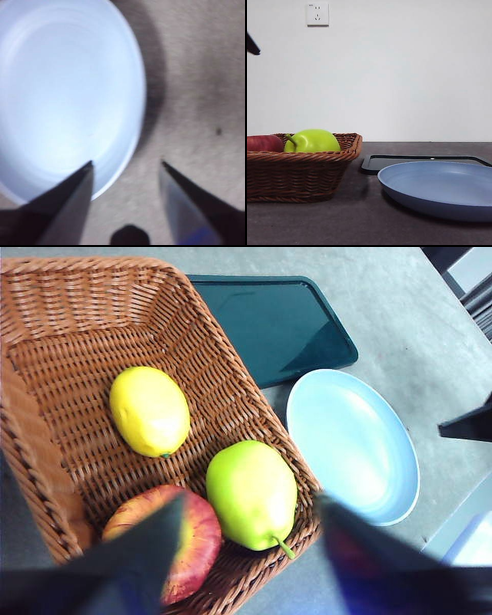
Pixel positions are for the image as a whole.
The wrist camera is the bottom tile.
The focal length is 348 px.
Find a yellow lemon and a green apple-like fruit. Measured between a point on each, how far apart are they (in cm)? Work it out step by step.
Yellow lemon: at (150, 410), depth ≈ 25.6 cm
Green apple-like fruit: at (250, 492), depth ≈ 24.8 cm
Gap in the image plane ≈ 9.4 cm
Depth gap = 25.6 - 24.8 = 0.8 cm
Straight-line distance = sqrt(gap in the image plane^2 + depth gap^2) = sqrt(9.4^2 + 0.8^2) = 9.4 cm
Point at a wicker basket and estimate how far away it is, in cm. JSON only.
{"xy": [76, 301], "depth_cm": 30.2}
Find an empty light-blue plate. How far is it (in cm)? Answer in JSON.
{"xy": [350, 443], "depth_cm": 44.0}
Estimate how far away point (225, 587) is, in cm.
23.1
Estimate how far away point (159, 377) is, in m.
0.276
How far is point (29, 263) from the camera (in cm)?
26.5
